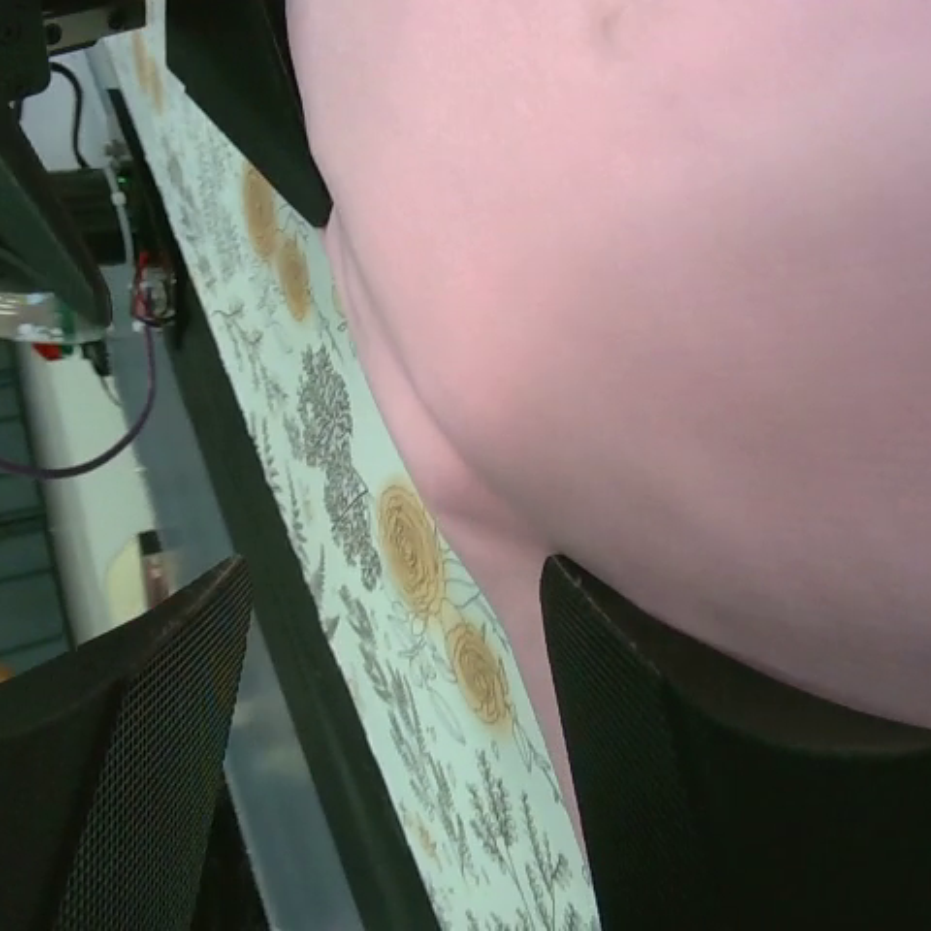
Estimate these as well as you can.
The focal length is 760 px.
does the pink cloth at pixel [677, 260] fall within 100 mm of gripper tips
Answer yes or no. yes
